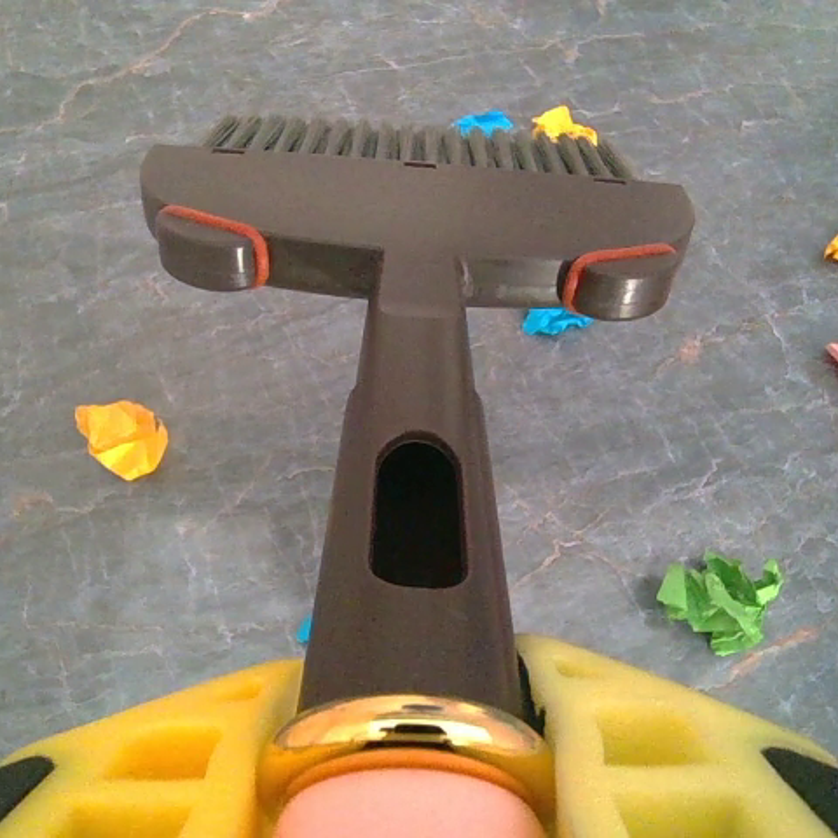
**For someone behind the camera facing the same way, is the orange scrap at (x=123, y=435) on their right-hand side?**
no

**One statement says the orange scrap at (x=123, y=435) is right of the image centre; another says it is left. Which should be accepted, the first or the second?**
the second

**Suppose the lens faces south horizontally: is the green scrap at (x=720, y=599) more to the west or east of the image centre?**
west

